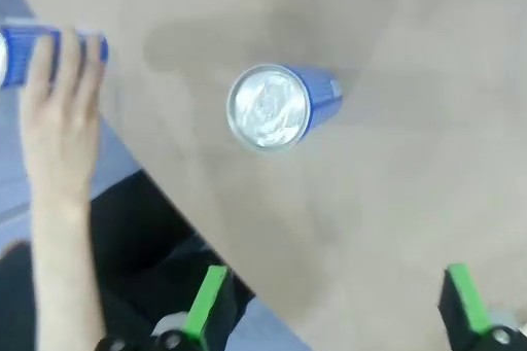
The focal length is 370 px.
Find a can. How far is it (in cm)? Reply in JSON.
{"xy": [277, 101], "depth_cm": 21.7}
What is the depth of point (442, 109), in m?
0.31
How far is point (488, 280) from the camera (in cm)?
33.8
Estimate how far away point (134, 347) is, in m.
0.09
